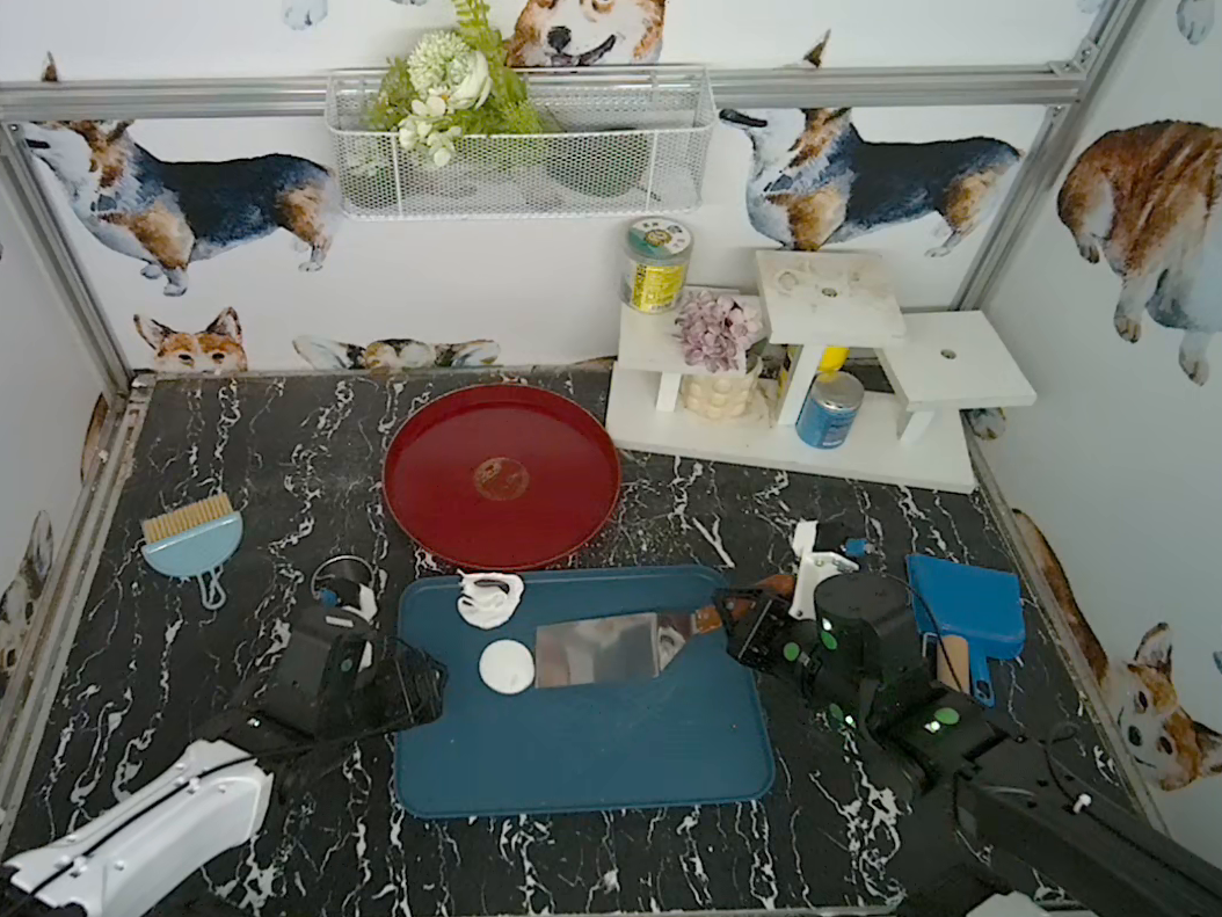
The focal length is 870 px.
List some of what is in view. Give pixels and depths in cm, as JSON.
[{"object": "blue bottle yellow cap", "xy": [829, 409], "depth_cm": 108.0}, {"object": "white tiered shelf stand", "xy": [823, 369], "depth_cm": 108.9}, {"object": "yellow green can", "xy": [656, 252], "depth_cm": 102.5}, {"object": "artificial green white plant", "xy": [449, 84], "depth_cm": 80.7}, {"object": "purple flower pot", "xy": [722, 336], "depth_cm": 96.7}, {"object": "round red tray", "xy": [501, 475], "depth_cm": 111.9}]
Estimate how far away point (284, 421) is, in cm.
119.1
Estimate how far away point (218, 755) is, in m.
0.603
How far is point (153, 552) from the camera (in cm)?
104.2
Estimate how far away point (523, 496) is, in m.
1.095
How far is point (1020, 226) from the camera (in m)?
1.075
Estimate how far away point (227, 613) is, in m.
0.999
